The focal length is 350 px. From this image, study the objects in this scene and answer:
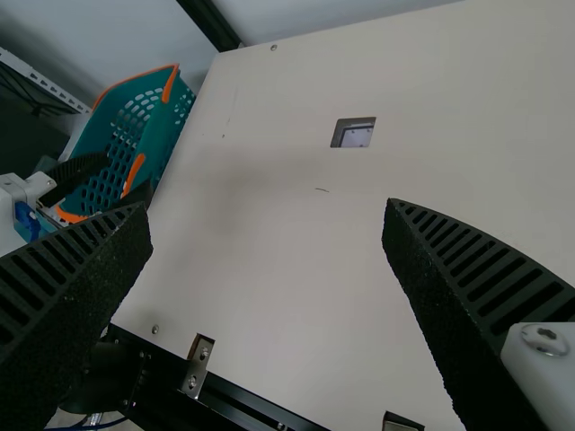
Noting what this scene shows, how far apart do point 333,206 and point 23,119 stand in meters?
1.126

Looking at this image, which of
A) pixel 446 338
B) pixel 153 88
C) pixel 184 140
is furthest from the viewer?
pixel 153 88

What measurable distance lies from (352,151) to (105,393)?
0.503m

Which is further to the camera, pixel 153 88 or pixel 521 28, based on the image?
pixel 153 88

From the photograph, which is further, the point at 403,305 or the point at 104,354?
the point at 104,354

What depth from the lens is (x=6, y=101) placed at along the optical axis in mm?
1071

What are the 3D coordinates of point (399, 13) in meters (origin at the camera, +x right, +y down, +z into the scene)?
(0.195, -0.355, 0.613)

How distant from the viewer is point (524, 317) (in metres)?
0.070

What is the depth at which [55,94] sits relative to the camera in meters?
1.108

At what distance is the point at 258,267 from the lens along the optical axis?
512 millimetres

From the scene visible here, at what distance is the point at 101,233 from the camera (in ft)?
0.325

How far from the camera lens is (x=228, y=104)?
699 mm

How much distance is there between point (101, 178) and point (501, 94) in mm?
842

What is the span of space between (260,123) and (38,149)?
2.986ft

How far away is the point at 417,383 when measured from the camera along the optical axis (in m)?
0.358

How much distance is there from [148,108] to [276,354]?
2.461 ft

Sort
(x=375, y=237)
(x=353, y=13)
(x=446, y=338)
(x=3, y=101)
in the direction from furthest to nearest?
(x=3, y=101) → (x=353, y=13) → (x=375, y=237) → (x=446, y=338)

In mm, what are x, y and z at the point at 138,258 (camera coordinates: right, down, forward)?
(-48, 14, 113)

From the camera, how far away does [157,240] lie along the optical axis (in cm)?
64.8

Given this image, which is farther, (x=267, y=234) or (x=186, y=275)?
(x=186, y=275)

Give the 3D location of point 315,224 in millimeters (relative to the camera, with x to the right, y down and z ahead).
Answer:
(38, 13, 491)

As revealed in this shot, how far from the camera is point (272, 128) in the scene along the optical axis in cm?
60.8

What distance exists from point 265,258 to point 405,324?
0.699 feet
